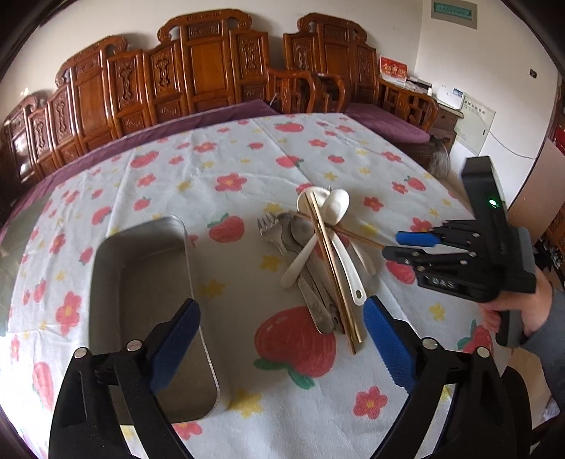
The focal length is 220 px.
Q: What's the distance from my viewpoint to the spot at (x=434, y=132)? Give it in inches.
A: roughly 42.8 in
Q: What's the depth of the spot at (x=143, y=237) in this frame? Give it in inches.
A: roughly 8.9 in
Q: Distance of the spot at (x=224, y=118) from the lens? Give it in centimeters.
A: roughly 85.5 cm
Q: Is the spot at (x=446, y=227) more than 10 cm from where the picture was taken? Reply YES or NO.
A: YES
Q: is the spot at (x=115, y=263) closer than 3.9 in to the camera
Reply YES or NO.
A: NO
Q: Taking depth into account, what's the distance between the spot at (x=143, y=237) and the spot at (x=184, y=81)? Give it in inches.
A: roughly 43.3 in
